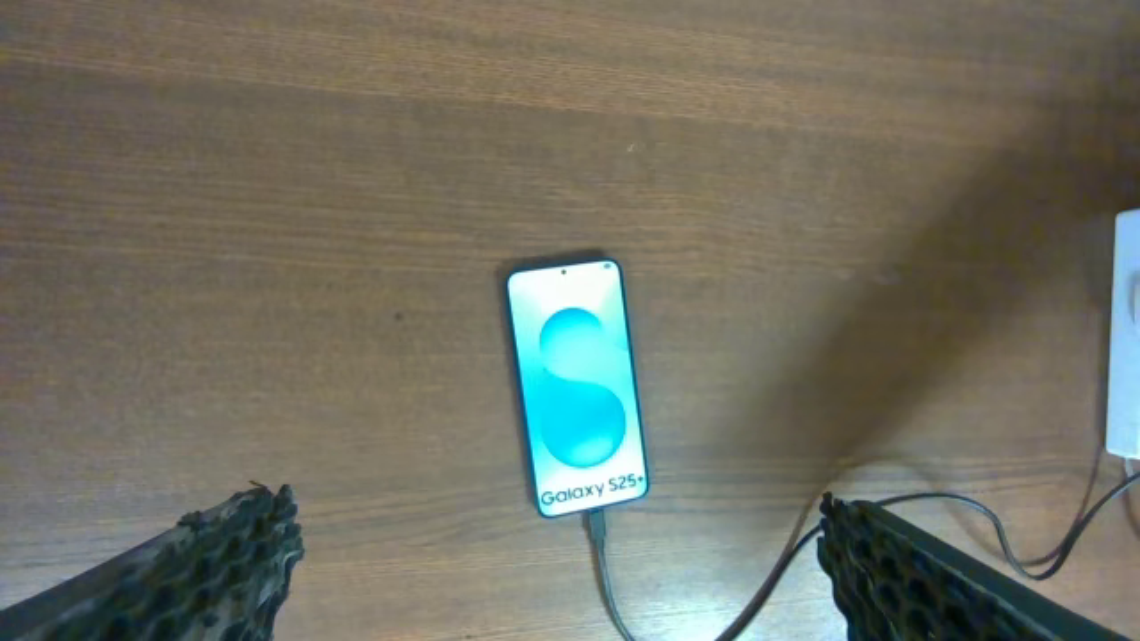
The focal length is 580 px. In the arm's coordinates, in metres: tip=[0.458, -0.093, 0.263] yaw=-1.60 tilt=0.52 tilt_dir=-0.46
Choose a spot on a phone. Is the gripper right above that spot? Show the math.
Phone: pixel (563, 296)
Where the gripper would land: (466, 382)
Gap right in the picture ≈ 0.059 m
Gap up in the picture ≈ 0.054 m
Picture right, in the arm's axes = (cos(yaw), sin(yaw)) = (cos(-1.60), sin(-1.60)) = (-0.029, -1.000)
Picture up, in the arm's axes = (-sin(yaw), cos(yaw)) = (1.000, -0.029)
Move = gap right · picture right + gap up · picture up = 0.059 · (-0.029, -1.000) + 0.054 · (1.000, -0.029) = (0.052, -0.061) m
Goal = tip + move = (0.458, -0.093) + (0.052, -0.061) = (0.510, -0.154) m
Length of the move = √(0.052² + (-0.061)²) = 0.080 m
Lined up (within 0.02 m)? 0.080 ≥ 0.02, so no
